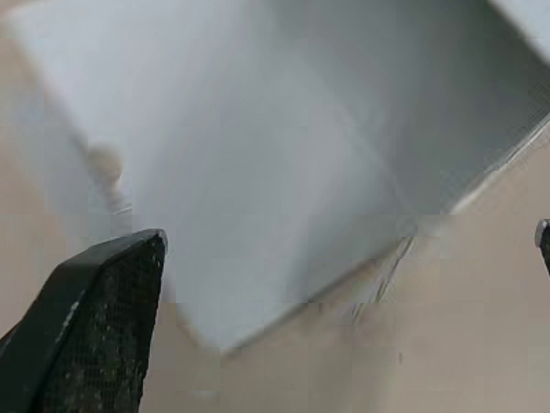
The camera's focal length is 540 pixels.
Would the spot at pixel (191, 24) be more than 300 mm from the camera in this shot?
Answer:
No.
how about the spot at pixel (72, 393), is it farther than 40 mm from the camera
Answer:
Yes.
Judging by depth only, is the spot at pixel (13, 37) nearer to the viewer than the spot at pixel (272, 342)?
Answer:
No.
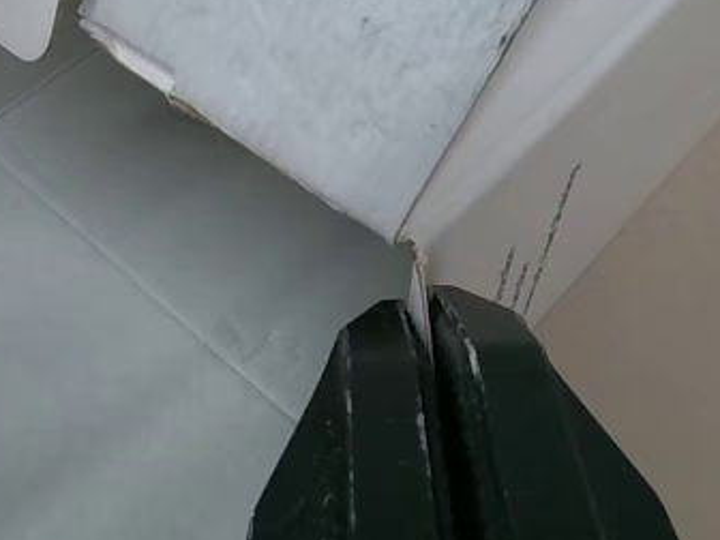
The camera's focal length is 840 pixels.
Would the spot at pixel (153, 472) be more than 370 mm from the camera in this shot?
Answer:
No.
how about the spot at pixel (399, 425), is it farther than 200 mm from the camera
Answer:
No.
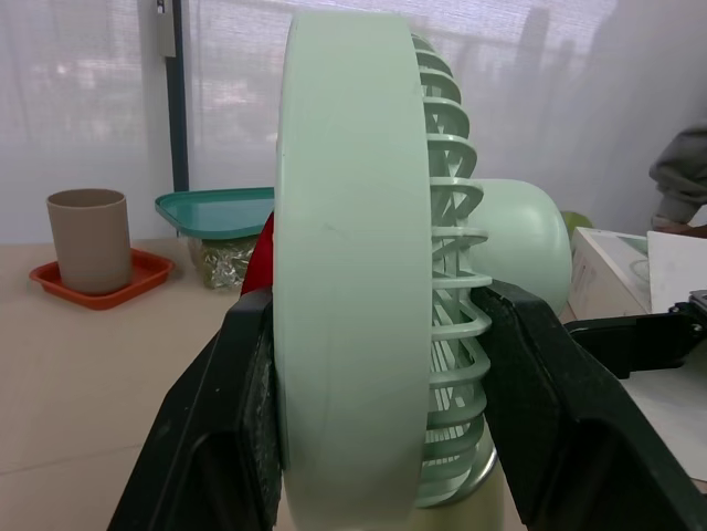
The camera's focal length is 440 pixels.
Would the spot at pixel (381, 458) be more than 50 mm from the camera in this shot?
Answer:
Yes.
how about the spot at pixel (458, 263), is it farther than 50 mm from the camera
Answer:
Yes.
